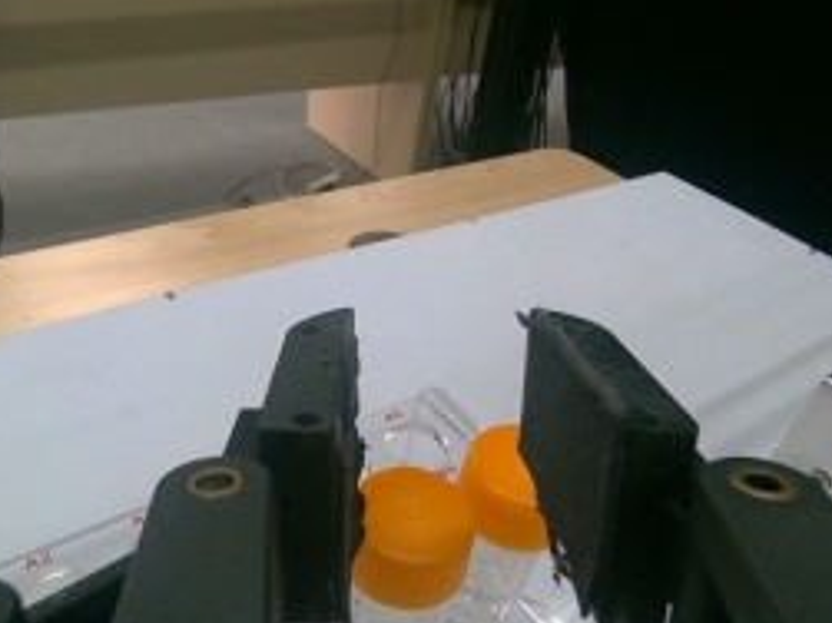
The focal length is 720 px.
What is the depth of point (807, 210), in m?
1.054
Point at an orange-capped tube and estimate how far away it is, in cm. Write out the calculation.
Location: (416, 538)
Endpoints: (410, 609), (423, 467)
Size in pixels = sqrt((423 - 410)^2 + (609 - 467)^2) = 143 px
Physical size ≈ 1.9 cm
Depth = focal length * physical size / size in pixels = 720 * 1.9 / 143 = 9.6 cm
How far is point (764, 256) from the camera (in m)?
0.461
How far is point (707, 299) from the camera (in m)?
0.412
